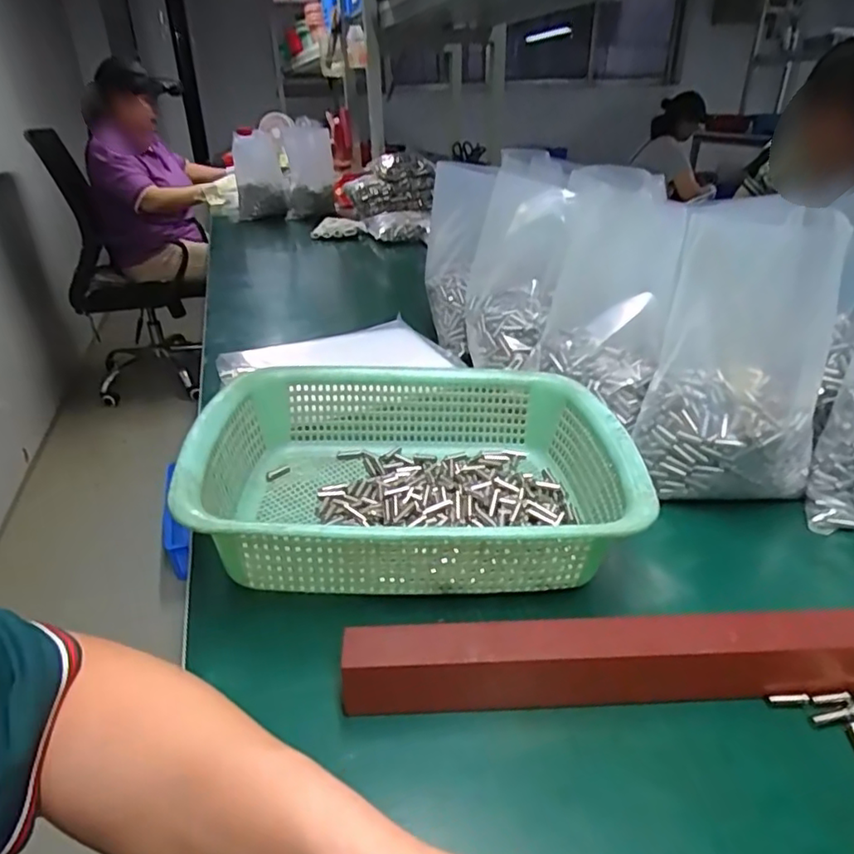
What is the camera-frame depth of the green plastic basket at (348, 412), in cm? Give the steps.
Edge pixels: (167, 491), (657, 491)
Real size across the line of sight ≈ 36.0 cm
Size in the image = 657 - 167 = 490 px
Focal length ≈ 590 px
Distance from the camera = focal length × real size / size in the image = 590 × 36.0 / 490 = 43.3 cm
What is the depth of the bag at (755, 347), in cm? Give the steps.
Edge pixels: (766, 197), (712, 498)
Real size across the line of sight ≈ 23.7 cm
Size in the image = √((766 - 712)² + (498 - 197)²) = 306 px
Distance from the camera = focal length × real size / size in the image = 590 × 23.7 / 306 = 45.7 cm
